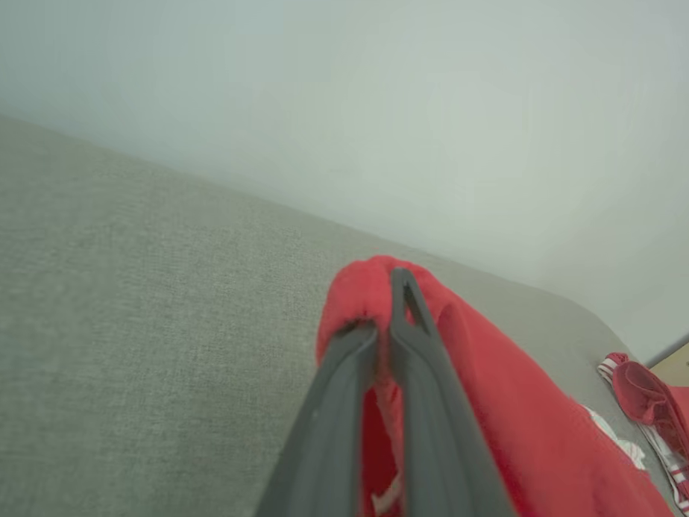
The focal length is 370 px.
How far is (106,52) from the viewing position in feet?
1.252

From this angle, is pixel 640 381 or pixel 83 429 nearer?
pixel 83 429

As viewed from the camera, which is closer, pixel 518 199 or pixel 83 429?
pixel 83 429

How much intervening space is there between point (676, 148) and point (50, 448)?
2.702 ft

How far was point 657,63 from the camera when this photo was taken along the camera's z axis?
17.79 inches

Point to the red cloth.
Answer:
(498, 420)

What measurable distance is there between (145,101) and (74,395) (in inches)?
14.45

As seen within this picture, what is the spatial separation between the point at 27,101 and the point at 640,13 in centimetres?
71.9

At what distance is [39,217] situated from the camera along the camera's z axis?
0.655 feet

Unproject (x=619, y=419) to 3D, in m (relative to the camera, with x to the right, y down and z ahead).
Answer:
(0.294, 0.173, 0.346)

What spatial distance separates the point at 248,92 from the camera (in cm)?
42.4

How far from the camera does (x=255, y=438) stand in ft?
0.554

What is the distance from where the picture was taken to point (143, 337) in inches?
7.03

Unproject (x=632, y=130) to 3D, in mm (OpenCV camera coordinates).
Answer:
(450, -203, 517)

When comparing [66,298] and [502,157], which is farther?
[502,157]

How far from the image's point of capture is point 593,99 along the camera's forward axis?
0.481 meters

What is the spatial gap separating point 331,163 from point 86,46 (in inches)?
11.02

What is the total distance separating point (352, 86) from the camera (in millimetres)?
436
